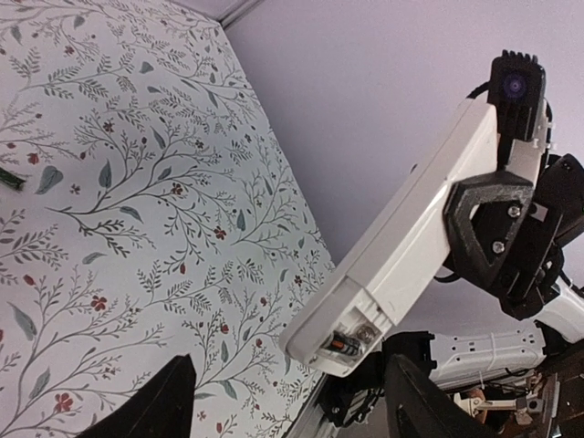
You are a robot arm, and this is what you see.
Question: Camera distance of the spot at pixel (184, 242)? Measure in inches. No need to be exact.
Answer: Approximately 13 in.

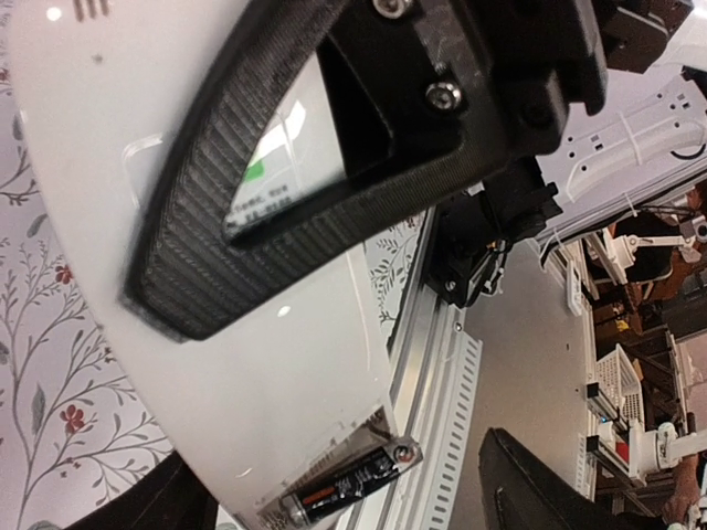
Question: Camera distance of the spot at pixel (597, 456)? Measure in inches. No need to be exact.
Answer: Approximately 21 in.

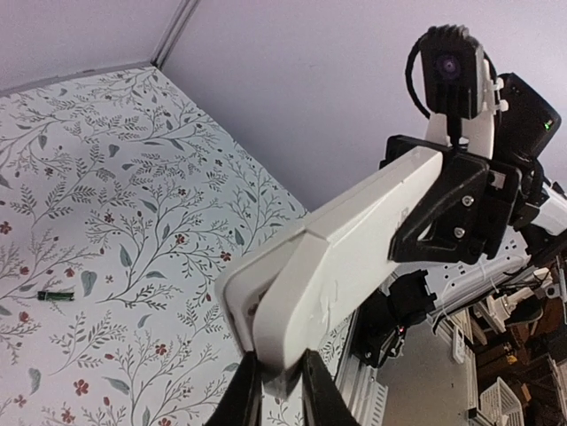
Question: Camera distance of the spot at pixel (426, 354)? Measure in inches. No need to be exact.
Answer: Approximately 24 in.

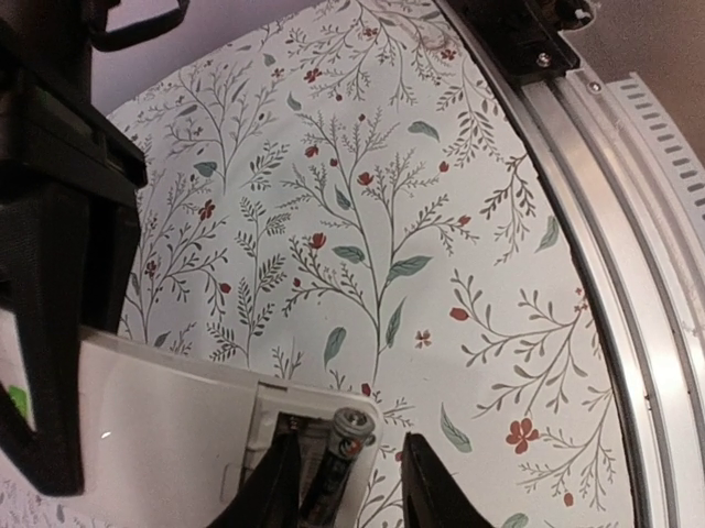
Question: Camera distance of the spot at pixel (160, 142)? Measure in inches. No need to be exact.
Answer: Approximately 15 in.

